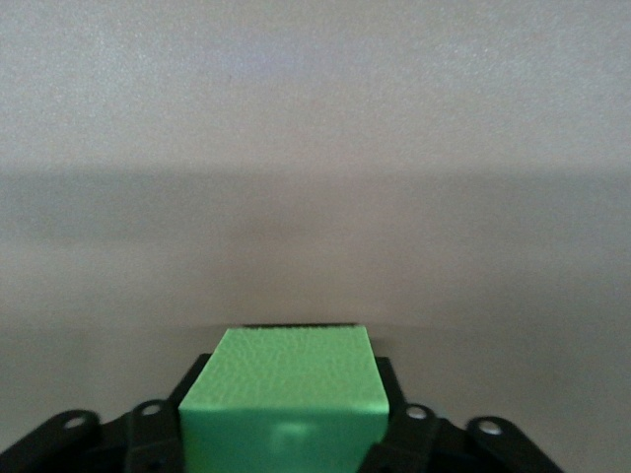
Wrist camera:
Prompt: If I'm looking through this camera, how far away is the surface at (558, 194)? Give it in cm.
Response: 15.0cm

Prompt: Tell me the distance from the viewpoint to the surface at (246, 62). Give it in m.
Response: 0.140m

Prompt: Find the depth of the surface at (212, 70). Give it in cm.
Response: 14.1cm

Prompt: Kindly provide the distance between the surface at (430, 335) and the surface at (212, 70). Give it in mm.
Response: 138mm

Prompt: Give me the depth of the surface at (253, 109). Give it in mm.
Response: 144mm

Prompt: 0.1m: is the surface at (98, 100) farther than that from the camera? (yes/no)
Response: yes

